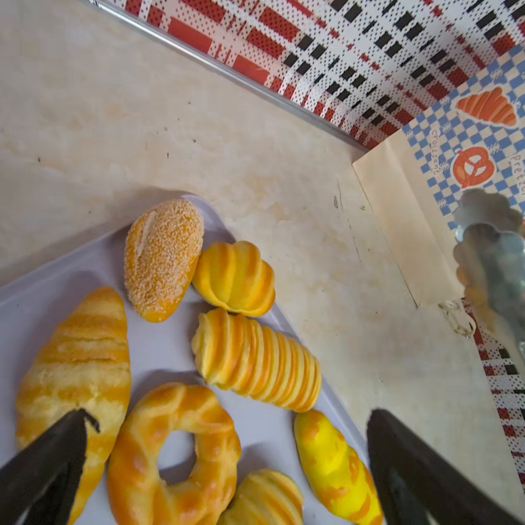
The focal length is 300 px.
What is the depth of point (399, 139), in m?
0.498
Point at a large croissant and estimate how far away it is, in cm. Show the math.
Pixel: (79, 374)
Edges: (23, 379), (123, 418)
Span in the image = sqrt((123 - 23)^2 + (418 - 379)^2) = 107 px
Actual span: about 6.6 cm
Depth = focal length * actual span / span in the image = 300 * 6.6 / 107 = 18.5 cm
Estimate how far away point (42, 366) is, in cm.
18.7
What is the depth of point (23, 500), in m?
0.070
